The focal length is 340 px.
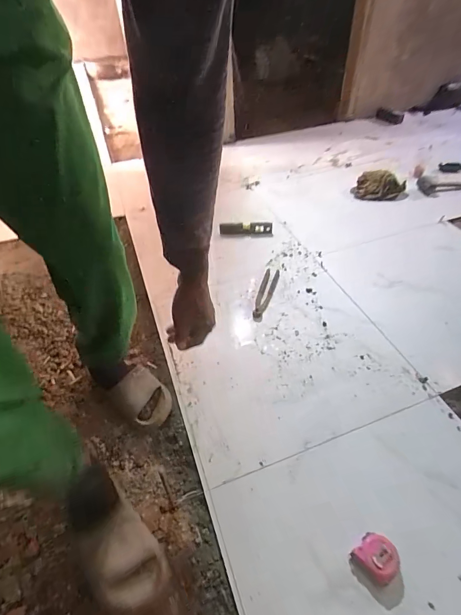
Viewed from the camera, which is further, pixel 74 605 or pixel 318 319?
pixel 318 319

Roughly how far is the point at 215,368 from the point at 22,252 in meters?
0.95

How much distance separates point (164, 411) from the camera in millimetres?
827

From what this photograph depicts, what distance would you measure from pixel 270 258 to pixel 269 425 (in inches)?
25.21

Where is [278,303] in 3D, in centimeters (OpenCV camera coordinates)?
(15.4, -1.1, 108.5)

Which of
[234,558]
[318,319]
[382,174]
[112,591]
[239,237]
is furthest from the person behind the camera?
[382,174]

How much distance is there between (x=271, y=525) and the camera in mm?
669

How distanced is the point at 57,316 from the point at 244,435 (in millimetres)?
735

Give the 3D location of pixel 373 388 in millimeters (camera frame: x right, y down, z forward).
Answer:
(371, 210, 872)

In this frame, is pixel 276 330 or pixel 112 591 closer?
pixel 112 591

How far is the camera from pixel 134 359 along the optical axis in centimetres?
94.9

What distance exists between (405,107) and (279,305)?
2138 millimetres

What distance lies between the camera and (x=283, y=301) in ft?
3.57

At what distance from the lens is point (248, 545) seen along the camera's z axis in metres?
0.65

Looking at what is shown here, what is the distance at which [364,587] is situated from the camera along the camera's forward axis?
0.59 m

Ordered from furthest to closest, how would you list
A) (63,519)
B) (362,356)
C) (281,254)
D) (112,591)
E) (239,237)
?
(239,237) > (281,254) > (362,356) > (63,519) > (112,591)

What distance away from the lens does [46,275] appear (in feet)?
4.25

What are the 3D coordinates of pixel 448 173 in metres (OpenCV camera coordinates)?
(1.089, -0.668, 1.678)

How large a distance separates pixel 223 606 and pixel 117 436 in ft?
1.31

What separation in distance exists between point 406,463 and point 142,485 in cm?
58.4

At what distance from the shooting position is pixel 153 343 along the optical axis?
100.5cm

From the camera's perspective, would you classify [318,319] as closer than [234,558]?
No

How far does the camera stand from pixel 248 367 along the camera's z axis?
0.94 meters
